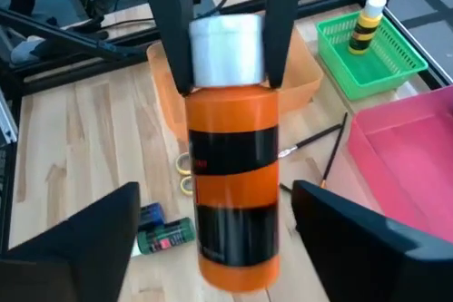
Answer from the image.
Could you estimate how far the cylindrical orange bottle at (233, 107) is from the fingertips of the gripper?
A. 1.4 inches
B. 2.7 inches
A

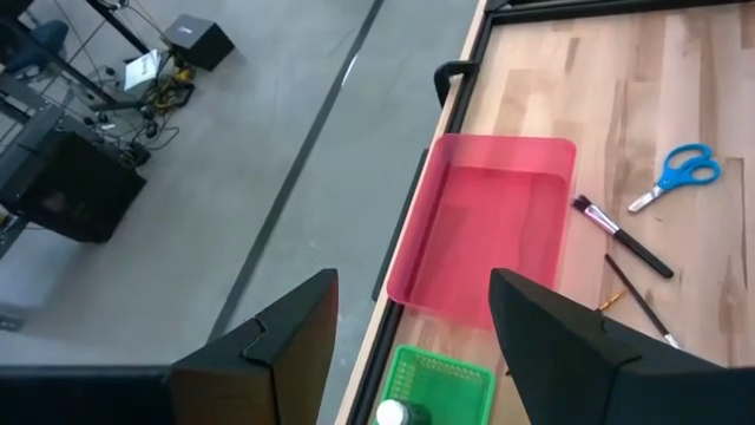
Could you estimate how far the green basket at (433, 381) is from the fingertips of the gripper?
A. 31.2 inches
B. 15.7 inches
B

